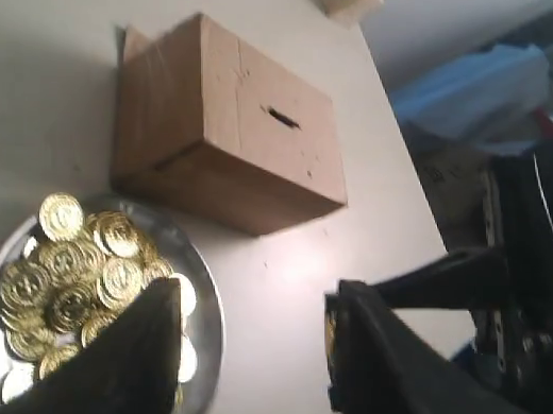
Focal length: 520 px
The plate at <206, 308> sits 444 millimetres from the camera.
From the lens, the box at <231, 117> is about 398 millimetres away.
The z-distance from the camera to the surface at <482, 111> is 1298 millimetres.
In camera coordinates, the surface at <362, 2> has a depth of 881 millimetres.
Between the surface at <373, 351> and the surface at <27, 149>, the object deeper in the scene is the surface at <27, 149>.
